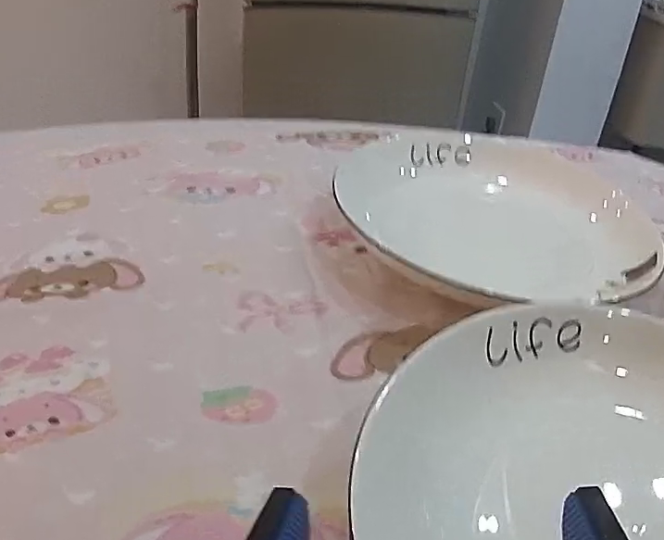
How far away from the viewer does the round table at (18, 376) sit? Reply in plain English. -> In camera coordinates, the round table at (18, 376) has a depth of 233mm.
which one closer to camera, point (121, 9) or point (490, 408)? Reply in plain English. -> Out of point (121, 9) and point (490, 408), closest to the camera is point (490, 408).
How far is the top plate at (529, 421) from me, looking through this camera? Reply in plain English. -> The range from the camera to the top plate at (529, 421) is 202mm.
